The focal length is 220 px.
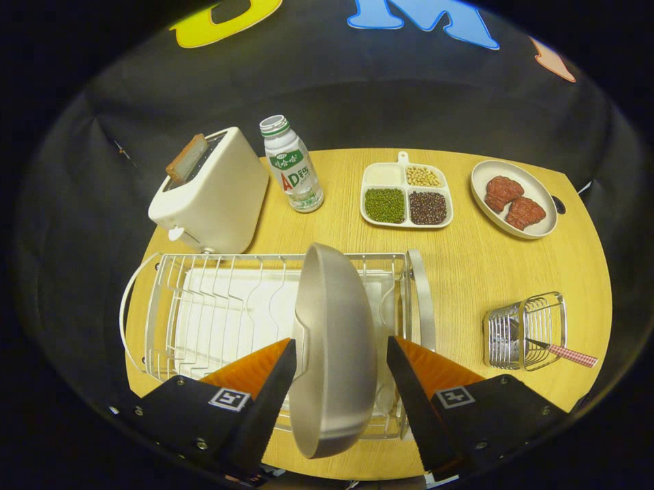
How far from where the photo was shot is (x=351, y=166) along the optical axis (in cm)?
44.2

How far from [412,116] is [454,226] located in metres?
0.322

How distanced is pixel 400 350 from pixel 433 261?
0.221 metres

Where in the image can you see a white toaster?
[213, 197]

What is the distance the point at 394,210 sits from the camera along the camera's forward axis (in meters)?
0.345

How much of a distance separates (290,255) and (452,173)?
37.2 centimetres

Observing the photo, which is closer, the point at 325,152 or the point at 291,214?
the point at 291,214

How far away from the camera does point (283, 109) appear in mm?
419

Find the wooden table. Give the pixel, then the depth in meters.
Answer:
(475, 272), 0.276 meters

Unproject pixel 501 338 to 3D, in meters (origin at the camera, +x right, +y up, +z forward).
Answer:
(0.207, -0.128, 0.184)

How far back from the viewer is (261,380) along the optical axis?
0.281 feet

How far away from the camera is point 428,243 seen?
31.8 cm

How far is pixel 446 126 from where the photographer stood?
0.415 metres

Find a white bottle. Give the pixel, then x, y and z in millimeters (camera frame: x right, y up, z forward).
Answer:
[293,167], at (-49, 125, 293)

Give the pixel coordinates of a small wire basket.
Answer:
(526, 327)

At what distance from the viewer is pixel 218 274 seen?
34.6cm

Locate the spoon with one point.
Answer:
(567, 353)

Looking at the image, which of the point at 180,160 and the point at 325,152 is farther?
the point at 325,152

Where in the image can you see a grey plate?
(334,299)

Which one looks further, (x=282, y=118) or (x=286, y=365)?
(x=282, y=118)

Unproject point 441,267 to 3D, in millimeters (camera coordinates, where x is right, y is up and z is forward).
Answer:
(166, -36, 294)

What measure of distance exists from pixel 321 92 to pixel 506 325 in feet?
1.877

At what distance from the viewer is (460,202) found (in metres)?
0.346
